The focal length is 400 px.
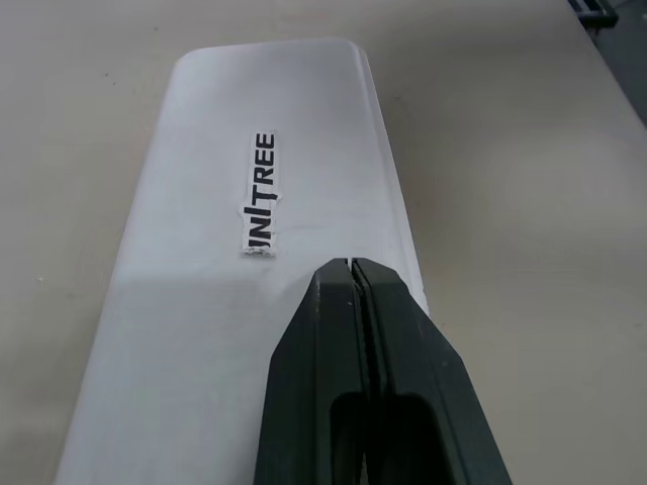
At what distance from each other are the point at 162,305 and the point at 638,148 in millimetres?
182

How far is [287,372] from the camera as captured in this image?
0.201 feet

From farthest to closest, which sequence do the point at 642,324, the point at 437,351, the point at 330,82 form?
the point at 330,82, the point at 642,324, the point at 437,351

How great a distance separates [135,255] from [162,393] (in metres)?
0.042

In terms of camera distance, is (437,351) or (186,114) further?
(186,114)

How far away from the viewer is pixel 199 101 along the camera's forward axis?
14.2 centimetres

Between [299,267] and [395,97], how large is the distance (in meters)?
0.099

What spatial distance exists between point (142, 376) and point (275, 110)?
0.090 m

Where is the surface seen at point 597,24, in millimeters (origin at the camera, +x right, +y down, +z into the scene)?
(150, -120, 213)

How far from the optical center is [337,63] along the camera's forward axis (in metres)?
0.149

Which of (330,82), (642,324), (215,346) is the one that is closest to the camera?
(215,346)

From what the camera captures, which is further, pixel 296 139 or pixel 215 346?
pixel 296 139

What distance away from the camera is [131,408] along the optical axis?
8.6 centimetres

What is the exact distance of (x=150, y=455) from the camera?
8.0cm

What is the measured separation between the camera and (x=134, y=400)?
87mm

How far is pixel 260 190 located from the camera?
0.114 meters

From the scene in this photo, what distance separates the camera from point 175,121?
0.456ft

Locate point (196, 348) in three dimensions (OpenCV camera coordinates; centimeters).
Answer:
(-2.9, 2.4, 9.2)

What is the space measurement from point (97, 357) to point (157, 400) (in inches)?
0.97

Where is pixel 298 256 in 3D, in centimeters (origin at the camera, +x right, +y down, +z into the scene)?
(-0.6, 0.3, 10.2)

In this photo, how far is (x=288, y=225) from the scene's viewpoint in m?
0.108
